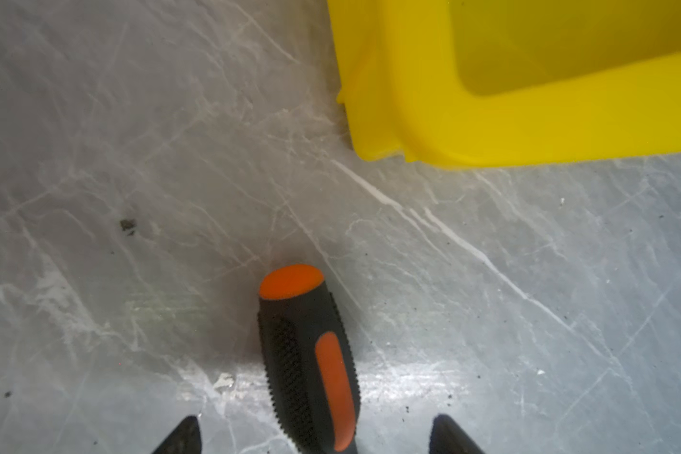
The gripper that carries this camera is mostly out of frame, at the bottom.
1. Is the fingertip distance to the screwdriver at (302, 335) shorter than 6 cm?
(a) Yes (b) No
a
